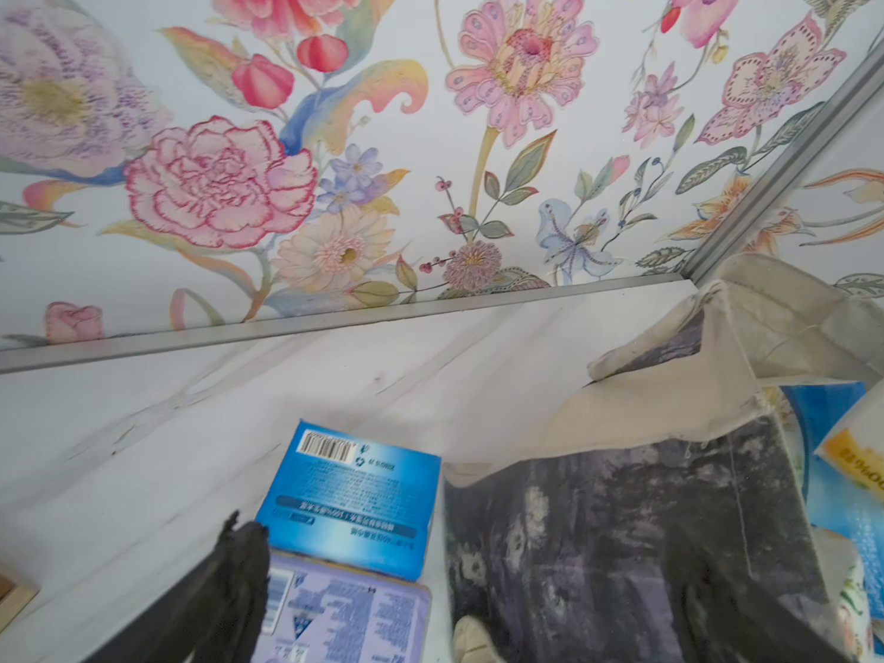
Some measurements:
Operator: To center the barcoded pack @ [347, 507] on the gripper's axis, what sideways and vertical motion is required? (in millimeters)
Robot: You'd move 95 mm left and 180 mm down.
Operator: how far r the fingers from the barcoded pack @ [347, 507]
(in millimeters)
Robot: Looks like 258 mm.
